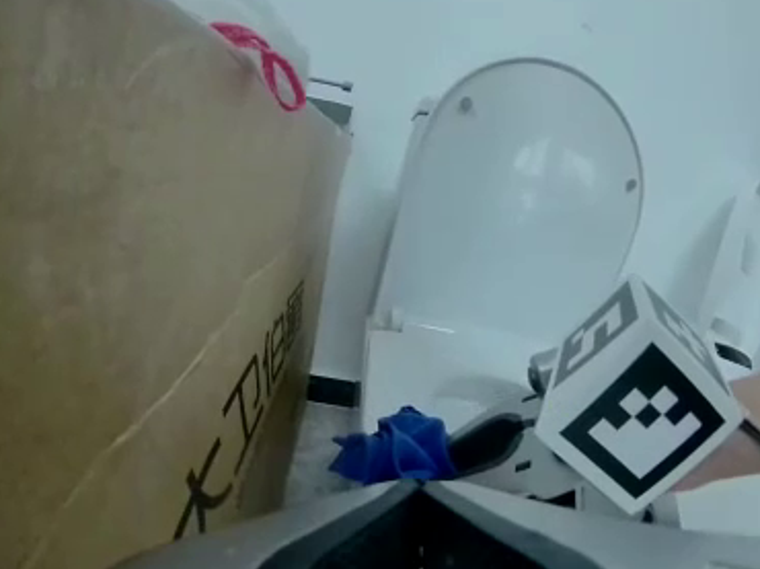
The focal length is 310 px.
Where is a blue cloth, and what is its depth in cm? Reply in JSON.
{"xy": [411, 446], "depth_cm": 20.1}
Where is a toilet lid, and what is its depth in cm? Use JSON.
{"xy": [520, 185], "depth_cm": 38.1}
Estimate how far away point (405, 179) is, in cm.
36.4
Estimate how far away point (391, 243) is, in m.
0.398
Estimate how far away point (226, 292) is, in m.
0.162
